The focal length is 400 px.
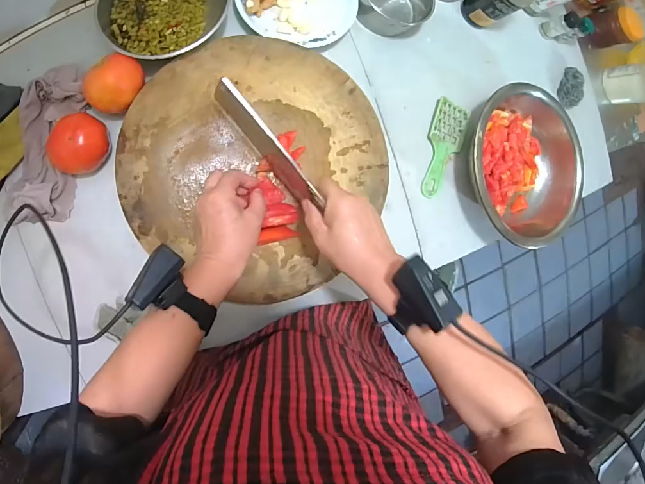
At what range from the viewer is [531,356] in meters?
1.761

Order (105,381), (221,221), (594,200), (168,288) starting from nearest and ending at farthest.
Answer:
(105,381), (168,288), (221,221), (594,200)

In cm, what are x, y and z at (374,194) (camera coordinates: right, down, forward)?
(7.4, -6.7, 55.1)

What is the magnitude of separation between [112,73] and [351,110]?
1.085 feet

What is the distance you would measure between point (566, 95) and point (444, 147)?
36.5cm

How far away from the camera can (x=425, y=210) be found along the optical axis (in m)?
0.638

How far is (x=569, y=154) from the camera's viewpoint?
0.658 meters

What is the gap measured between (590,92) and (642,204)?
6.477 feet

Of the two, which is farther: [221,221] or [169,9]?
[169,9]

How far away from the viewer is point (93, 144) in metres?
0.447

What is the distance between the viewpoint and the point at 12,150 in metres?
0.446

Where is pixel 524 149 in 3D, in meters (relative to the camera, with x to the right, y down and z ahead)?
(0.386, -0.175, 0.662)

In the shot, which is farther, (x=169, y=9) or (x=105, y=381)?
(x=169, y=9)

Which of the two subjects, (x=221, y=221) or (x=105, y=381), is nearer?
(x=105, y=381)

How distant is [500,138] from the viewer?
61.8cm

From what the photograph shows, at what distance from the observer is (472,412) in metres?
0.339

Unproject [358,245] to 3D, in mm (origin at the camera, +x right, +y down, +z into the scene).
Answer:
(37, 4, 402)

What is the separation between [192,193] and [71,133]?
0.621 ft

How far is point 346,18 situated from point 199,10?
0.741ft

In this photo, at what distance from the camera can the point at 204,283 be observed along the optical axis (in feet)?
1.347

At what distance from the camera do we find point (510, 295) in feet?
5.387

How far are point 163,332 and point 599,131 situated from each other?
994 mm

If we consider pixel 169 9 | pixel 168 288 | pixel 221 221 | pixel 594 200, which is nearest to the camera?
pixel 168 288
